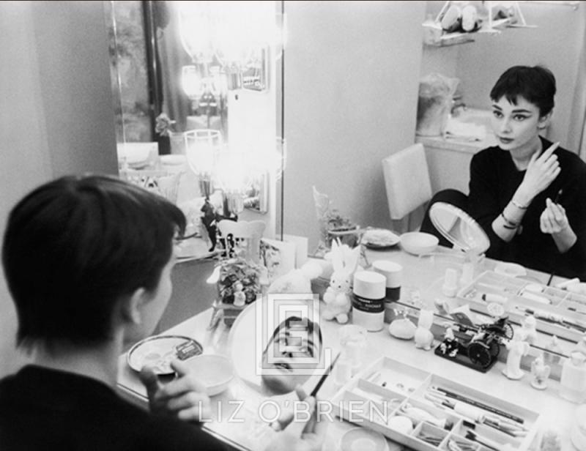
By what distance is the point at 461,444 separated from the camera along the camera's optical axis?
1003 millimetres

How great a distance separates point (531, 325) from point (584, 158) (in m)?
0.36

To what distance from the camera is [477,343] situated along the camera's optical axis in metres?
1.22

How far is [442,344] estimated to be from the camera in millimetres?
1282

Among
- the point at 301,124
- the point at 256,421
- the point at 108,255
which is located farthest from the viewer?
the point at 301,124

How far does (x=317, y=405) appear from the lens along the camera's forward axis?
1.04 meters

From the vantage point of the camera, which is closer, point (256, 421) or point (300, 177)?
point (256, 421)

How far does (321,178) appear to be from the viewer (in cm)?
157

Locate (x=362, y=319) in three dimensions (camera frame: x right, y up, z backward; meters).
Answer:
(0.16, -0.22, -1.37)

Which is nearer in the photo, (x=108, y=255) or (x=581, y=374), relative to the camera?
(x=108, y=255)

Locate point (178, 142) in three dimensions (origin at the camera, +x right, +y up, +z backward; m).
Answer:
(-0.36, 0.26, -1.79)

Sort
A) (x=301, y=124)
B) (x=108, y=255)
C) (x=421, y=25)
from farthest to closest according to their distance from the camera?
(x=301, y=124)
(x=421, y=25)
(x=108, y=255)

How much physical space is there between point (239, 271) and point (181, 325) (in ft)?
0.64

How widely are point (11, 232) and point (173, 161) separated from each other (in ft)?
3.62

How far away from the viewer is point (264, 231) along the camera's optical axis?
1.63m

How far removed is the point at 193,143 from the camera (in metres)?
1.77

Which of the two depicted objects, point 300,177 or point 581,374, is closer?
point 581,374

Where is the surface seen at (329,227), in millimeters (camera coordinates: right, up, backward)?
(99, -5, -1544)

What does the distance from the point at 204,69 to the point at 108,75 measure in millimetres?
299

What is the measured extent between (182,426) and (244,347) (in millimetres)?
617

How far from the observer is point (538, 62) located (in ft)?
3.89

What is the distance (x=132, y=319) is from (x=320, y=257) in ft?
2.81

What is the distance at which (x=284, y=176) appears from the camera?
1.62m
